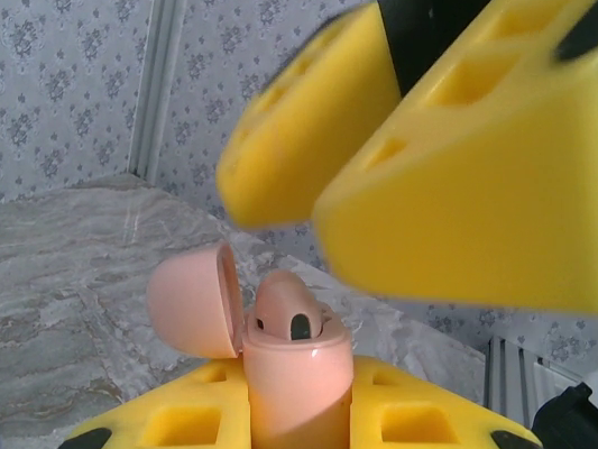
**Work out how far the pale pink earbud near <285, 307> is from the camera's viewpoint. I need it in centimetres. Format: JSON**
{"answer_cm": 7.8}

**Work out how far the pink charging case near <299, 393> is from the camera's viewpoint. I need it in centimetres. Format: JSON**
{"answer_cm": 7.3}

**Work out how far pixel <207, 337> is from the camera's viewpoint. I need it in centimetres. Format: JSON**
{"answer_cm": 7.8}

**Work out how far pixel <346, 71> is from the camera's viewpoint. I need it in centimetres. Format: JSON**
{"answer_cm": 11.2}

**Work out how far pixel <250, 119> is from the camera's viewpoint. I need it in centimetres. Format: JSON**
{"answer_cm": 11.3}

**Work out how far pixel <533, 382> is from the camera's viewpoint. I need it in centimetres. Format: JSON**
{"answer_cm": 63.6}

